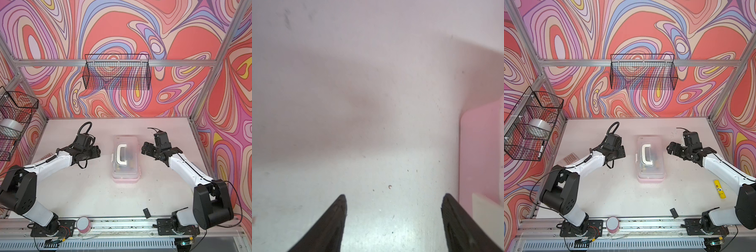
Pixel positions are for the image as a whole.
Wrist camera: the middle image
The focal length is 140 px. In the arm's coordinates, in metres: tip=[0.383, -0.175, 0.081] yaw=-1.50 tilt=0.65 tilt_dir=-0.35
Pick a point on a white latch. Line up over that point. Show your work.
White latch: at (496, 215)
Where the gripper would land: (372, 177)
Offset right in the picture ≈ 0.100 m
Offset up in the picture ≈ -0.023 m
Picture right, in the arm's axes = (cos(yaw), sin(yaw)) = (cos(-1.50), sin(-1.50)) = (0.071, -0.997)
Picture up, in the arm's axes = (-sin(yaw), cos(yaw)) = (0.997, 0.071)
Move = offset right × picture right + offset up × picture up = 0.100 × (0.071, -0.997) + (-0.023) × (0.997, 0.071) = (-0.016, -0.101) m
Goal = tip + move = (0.383, -0.175) + (-0.016, -0.101) = (0.367, -0.276) m
Distance to move = √((-0.016)² + (-0.101)²) = 0.102 m
Lined up before the move (within 0.02 m)? 0.102 ≥ 0.02, so no
